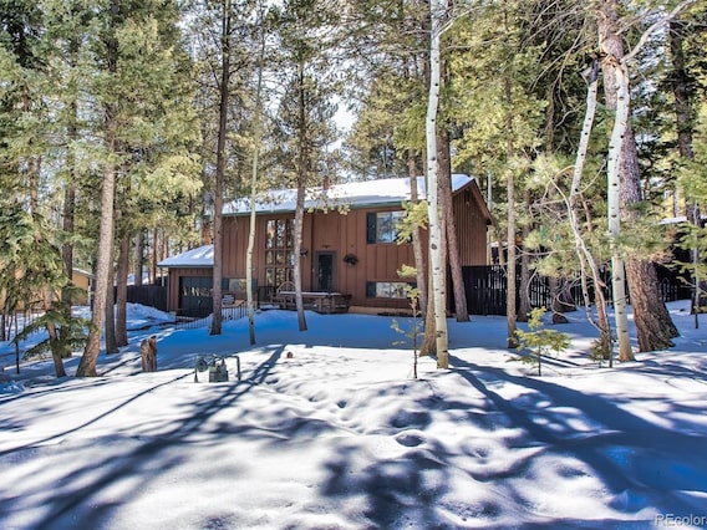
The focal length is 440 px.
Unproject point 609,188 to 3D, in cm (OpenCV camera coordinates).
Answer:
(342, -102, 607)

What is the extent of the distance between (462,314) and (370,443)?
1106cm

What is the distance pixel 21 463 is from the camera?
276 centimetres

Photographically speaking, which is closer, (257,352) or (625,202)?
(625,202)

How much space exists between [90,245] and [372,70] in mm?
6910

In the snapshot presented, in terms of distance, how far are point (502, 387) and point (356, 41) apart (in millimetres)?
6205

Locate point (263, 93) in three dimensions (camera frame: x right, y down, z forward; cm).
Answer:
(-279, -527, 1355)

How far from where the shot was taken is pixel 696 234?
227 inches

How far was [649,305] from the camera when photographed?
711cm

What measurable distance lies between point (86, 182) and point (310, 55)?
6124 millimetres

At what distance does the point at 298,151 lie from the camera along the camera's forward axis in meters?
14.1

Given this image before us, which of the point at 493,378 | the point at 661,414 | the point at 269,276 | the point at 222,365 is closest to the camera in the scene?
the point at 661,414

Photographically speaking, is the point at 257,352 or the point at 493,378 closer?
the point at 493,378

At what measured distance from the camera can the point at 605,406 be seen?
398 centimetres

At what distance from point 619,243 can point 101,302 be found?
30.1ft

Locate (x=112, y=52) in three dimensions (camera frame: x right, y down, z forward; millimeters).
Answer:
(-4728, -4160, 8525)

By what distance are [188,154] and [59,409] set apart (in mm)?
6249

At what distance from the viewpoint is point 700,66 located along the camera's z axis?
1208 cm

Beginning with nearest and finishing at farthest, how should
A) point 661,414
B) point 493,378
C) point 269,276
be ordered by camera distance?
point 661,414 → point 493,378 → point 269,276

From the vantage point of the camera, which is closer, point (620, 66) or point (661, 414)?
point (661, 414)

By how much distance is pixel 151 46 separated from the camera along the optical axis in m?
8.35

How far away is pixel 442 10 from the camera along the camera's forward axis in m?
7.17

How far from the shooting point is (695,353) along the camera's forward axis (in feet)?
19.6
